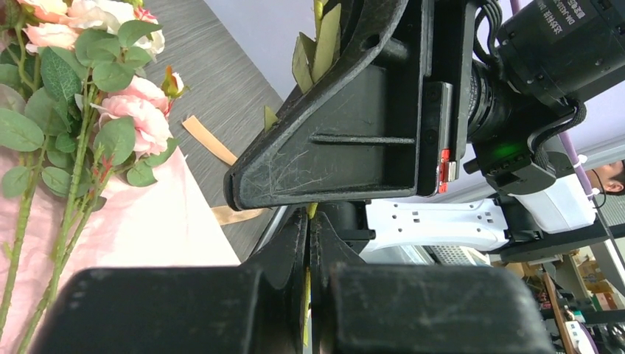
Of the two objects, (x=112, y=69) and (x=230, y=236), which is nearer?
(x=112, y=69)

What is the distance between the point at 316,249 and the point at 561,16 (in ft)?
0.578

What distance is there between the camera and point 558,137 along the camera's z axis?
0.241 metres

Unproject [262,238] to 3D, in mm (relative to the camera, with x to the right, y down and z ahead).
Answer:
(-75, 91, 475)

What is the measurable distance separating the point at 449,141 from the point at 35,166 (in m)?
0.332

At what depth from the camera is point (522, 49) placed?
17.5 centimetres

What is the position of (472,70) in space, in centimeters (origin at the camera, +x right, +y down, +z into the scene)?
(8.9, -5.9, 17.5)

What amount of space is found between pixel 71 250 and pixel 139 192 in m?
0.093

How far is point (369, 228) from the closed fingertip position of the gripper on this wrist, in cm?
27.1

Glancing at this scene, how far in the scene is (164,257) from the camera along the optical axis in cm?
35.4

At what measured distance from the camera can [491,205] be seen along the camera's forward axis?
44.4cm

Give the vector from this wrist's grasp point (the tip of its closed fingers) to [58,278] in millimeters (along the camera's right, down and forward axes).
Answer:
(-210, 66, 116)

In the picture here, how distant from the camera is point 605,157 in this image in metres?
0.580

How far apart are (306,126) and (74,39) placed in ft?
1.069

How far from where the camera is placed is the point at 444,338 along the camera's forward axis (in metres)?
0.030

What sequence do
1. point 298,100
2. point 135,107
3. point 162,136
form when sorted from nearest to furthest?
point 298,100
point 135,107
point 162,136

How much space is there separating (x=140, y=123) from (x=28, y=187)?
10.8cm

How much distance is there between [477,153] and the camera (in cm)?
24.4

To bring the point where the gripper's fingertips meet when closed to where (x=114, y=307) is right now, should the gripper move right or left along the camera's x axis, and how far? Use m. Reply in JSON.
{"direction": "left", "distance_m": 0.017}

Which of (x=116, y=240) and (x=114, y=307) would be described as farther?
(x=116, y=240)

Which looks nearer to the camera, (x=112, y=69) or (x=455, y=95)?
(x=455, y=95)

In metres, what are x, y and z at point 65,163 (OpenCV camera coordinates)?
(-0.233, -0.014, 0.298)

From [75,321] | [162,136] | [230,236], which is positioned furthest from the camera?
[230,236]

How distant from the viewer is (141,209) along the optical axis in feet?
1.162

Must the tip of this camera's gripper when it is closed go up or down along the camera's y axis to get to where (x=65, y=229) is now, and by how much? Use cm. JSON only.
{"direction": "down", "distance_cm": 2.8}

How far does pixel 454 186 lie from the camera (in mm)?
715

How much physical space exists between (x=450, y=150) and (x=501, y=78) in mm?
87
